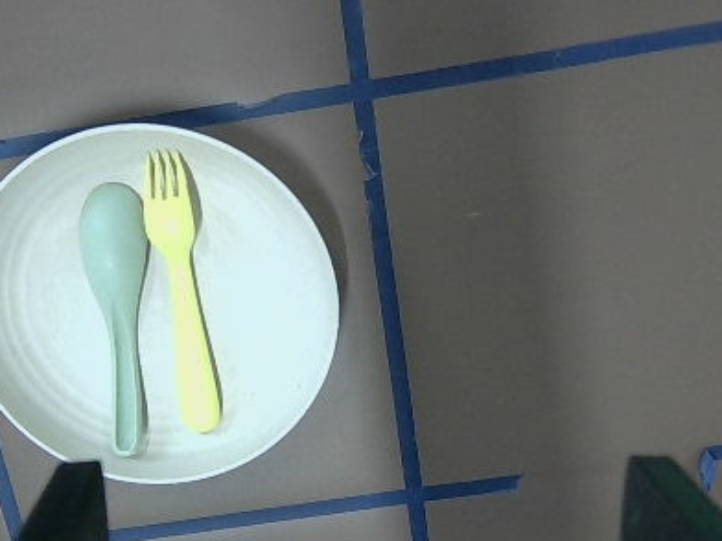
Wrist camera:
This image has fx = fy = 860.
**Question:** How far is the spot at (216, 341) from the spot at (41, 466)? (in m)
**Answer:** approx 0.134 meters

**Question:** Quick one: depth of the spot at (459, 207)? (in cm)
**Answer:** Maybe 46.4 centimeters.

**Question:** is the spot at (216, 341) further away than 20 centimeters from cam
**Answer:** yes

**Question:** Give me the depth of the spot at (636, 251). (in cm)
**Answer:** 47.6 centimeters or so.

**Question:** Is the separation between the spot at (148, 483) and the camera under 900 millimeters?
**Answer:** yes

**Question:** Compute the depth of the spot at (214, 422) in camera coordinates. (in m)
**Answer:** I'd say 0.477 meters.

